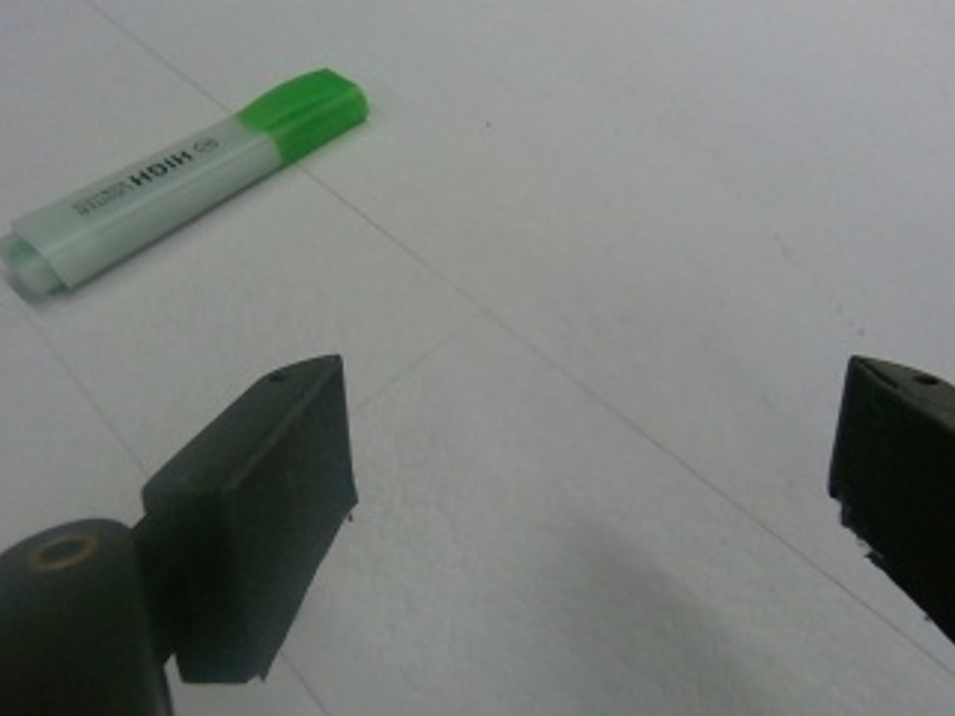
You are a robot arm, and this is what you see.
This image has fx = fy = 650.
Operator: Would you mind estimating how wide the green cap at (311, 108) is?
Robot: Around 25 mm, I'd say.
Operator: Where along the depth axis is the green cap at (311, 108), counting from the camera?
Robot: Maybe 220 mm.
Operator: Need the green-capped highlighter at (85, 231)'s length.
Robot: I'd say 119 mm.
